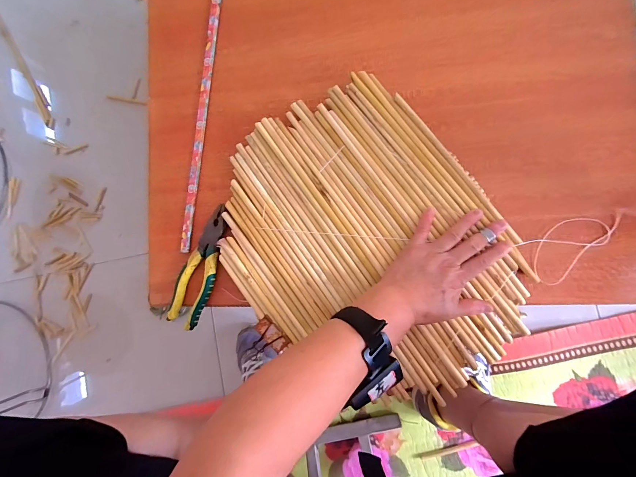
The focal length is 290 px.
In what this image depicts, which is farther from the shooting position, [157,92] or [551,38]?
[157,92]

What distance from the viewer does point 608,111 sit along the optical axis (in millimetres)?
373

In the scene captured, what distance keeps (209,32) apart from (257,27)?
77mm

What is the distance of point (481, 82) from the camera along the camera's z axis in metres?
0.401

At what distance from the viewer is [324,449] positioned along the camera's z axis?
63.2 cm

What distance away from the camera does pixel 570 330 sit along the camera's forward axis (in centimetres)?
56.7

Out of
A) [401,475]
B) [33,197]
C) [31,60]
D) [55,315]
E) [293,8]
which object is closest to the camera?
[293,8]

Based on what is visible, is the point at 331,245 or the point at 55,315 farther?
the point at 55,315

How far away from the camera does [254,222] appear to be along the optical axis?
1.359 feet

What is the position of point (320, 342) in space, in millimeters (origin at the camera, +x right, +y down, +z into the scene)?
(3, 97, 270)

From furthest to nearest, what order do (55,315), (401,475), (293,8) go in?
(55,315) > (401,475) > (293,8)

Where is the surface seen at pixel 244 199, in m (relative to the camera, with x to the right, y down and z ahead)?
(-0.106, -0.056, 0.420)

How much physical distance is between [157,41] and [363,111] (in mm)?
343

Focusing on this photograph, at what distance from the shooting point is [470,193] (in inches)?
14.92

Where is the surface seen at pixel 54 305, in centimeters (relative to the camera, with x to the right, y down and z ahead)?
(-70.3, 17.8, 77.5)

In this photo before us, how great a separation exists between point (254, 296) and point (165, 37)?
42.2cm

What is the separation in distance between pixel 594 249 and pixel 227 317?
689 millimetres

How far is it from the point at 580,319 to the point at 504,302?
351 millimetres

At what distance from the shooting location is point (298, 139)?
41.4cm

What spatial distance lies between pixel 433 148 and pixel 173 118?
1.305 ft

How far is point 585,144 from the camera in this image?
38.1cm

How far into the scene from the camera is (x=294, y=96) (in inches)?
17.31

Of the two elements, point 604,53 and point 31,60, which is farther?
point 31,60
